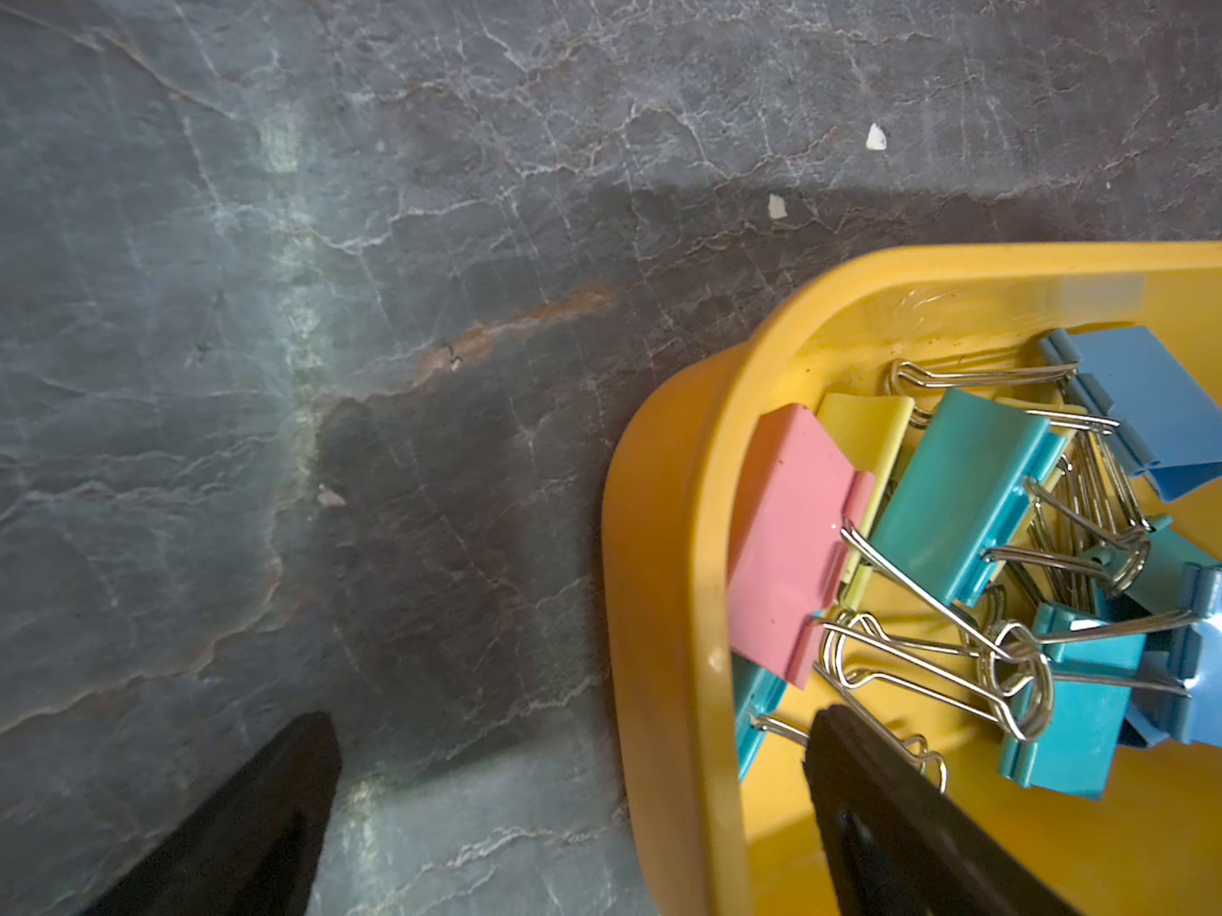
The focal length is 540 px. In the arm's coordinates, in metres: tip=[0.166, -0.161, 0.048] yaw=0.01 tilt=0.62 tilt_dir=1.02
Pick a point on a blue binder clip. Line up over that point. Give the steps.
Blue binder clip: at (1185, 445)
Where the gripper would land: (513, 649)
Offset right in the picture: about 0.189 m
Offset up in the picture: about 0.047 m
Picture right, in the arm's axes = (cos(yaw), sin(yaw)) = (cos(0.01), sin(0.01)) = (1.000, 0.010)
Picture up, in the arm's axes = (-sin(yaw), cos(yaw)) = (-0.010, 1.000)
Move = offset right * picture right + offset up * picture up = 0.189 * (1.000, 0.010) + 0.047 * (-0.010, 1.000) = (0.189, 0.049) m
Goal = tip + move = (0.166, -0.161) + (0.189, 0.049) = (0.355, -0.112) m
Length of the move = sqrt(0.189^2 + 0.049^2) = 0.195 m
Already lined up (within 0.02 m)? 0.195 >= 0.02, so no
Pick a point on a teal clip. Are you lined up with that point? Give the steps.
Teal clip: at (959, 506)
Where the gripper would land: (513, 649)
Offset right in the picture: about 0.109 m
Offset up in the picture: about 0.033 m
Picture right, in the arm's axes = (cos(yaw), sin(yaw)) = (cos(0.01), sin(0.01)) = (1.000, 0.010)
Picture up, in the arm's axes = (-sin(yaw), cos(yaw)) = (-0.010, 1.000)
Move = offset right * picture right + offset up * picture up = 0.109 * (1.000, 0.010) + 0.033 * (-0.010, 1.000) = (0.109, 0.034) m
Goal = tip + move = (0.166, -0.161) + (0.109, 0.034) = (0.275, -0.127) m
Length of the move = sqrt(0.109^2 + 0.034^2) = 0.114 m
Lined up (within 0.02 m)? 0.114 >= 0.02, so no
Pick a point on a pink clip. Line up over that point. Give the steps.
Pink clip: at (802, 489)
Where the gripper would land: (513, 649)
Offset right in the picture: about 0.058 m
Offset up in the picture: about 0.038 m
Picture right, in the arm's axes = (cos(yaw), sin(yaw)) = (cos(0.01), sin(0.01)) = (1.000, 0.010)
Picture up, in the arm's axes = (-sin(yaw), cos(yaw)) = (-0.010, 1.000)
Move = offset right * picture right + offset up * picture up = 0.058 * (1.000, 0.010) + 0.038 * (-0.010, 1.000) = (0.058, 0.039) m
Goal = tip + move = (0.166, -0.161) + (0.058, 0.039) = (0.224, -0.122) m
Length of the move = sqrt(0.058^2 + 0.039^2) = 0.070 m
Already lined up (within 0.02 m)? 0.070 >= 0.02, so no
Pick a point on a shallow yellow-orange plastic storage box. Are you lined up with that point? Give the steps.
Shallow yellow-orange plastic storage box: at (1212, 829)
Where the gripper would land: (513, 649)
Offset right in the picture: about 0.208 m
Offset up in the picture: about -0.063 m
Picture right, in the arm's axes = (cos(yaw), sin(yaw)) = (cos(0.01), sin(0.01)) = (1.000, 0.010)
Picture up, in the arm's axes = (-sin(yaw), cos(yaw)) = (-0.010, 1.000)
Move = offset right * picture right + offset up * picture up = 0.208 * (1.000, 0.010) + (-0.063) * (-0.010, 1.000) = (0.209, -0.061) m
Goal = tip + move = (0.166, -0.161) + (0.209, -0.061) = (0.375, -0.222) m
Length of the move = sqrt(0.209^2 + (-0.061)^2) = 0.218 m
Lined up (within 0.02 m)? 0.218 >= 0.02, so no
